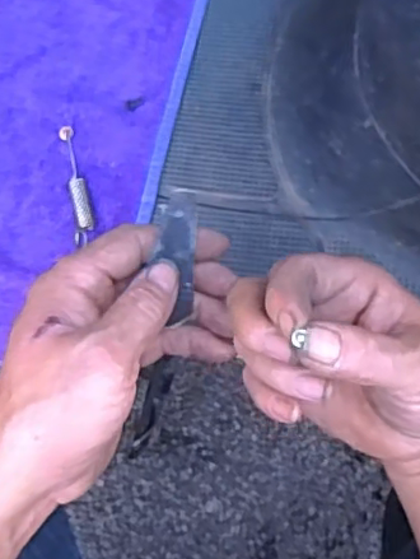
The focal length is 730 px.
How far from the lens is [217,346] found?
0.36 meters

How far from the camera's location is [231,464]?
79.4cm

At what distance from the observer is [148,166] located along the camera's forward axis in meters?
0.51

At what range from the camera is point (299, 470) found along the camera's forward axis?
79.5cm

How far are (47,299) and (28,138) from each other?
0.837ft

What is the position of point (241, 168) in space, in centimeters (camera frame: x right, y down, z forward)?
(2.2, -7.9, 51.7)

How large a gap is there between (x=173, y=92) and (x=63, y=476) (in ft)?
1.06

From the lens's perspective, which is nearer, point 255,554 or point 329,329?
point 329,329

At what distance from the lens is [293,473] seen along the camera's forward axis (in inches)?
31.27

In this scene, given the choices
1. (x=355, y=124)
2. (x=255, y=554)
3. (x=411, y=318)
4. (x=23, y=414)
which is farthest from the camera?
(x=255, y=554)

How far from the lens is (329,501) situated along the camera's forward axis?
791 millimetres

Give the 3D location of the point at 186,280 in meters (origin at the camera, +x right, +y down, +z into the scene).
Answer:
(-0.012, 0.000, 0.350)

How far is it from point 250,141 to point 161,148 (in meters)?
0.06

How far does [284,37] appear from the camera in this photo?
53.3 centimetres

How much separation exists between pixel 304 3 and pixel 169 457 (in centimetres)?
48.5

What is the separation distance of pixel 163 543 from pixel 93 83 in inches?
19.03

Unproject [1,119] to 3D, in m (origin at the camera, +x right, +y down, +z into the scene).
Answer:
(-0.151, -0.116, 0.518)

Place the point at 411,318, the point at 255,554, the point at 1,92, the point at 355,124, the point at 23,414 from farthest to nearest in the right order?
the point at 255,554 → the point at 1,92 → the point at 355,124 → the point at 411,318 → the point at 23,414

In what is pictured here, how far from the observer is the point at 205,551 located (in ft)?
2.52

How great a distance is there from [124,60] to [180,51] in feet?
0.14

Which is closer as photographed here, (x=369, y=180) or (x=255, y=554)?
(x=369, y=180)

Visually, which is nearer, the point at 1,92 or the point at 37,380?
the point at 37,380

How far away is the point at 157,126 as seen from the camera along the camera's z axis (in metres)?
0.52
